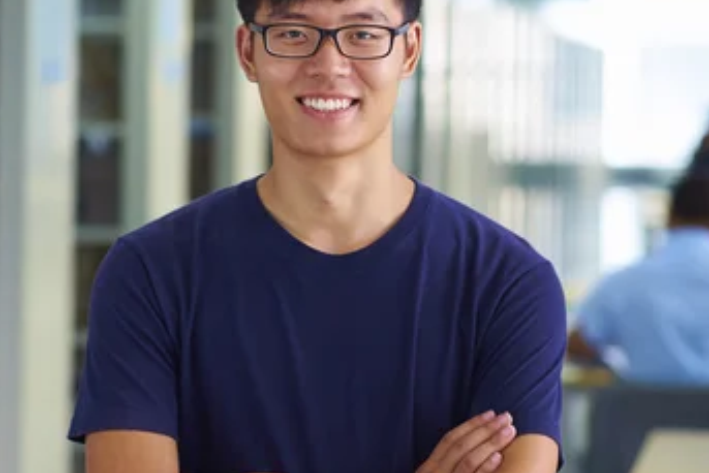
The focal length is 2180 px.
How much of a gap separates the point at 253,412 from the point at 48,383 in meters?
4.49

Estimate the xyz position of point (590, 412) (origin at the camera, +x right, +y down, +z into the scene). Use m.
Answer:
(0.58, 0.43, 5.35)

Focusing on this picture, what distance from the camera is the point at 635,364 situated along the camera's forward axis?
6.02m

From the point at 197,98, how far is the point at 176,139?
48.3 inches

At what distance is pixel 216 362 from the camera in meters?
2.00

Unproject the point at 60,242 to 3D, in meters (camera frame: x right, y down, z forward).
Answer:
(-0.87, 0.02, 6.45)

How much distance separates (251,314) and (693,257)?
409 cm

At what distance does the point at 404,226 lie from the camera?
2028 millimetres

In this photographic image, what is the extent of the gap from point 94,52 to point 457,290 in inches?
223

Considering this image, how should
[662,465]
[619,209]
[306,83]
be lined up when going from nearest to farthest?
1. [306,83]
2. [662,465]
3. [619,209]

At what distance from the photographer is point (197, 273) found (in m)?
2.02

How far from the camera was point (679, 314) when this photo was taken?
594 centimetres

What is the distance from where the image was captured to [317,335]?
6.49 ft

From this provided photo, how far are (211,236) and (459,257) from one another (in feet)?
0.76

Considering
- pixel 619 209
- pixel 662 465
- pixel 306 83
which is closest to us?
pixel 306 83

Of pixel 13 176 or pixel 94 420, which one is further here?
pixel 13 176

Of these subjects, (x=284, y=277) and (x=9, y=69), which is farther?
(x=9, y=69)

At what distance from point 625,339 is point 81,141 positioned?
238 cm

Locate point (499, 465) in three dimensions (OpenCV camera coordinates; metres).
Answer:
(0.13, 0.21, 2.02)

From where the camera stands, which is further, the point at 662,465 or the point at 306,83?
the point at 662,465

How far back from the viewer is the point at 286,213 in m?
2.03

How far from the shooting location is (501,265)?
6.67ft

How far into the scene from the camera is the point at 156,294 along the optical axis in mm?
2026
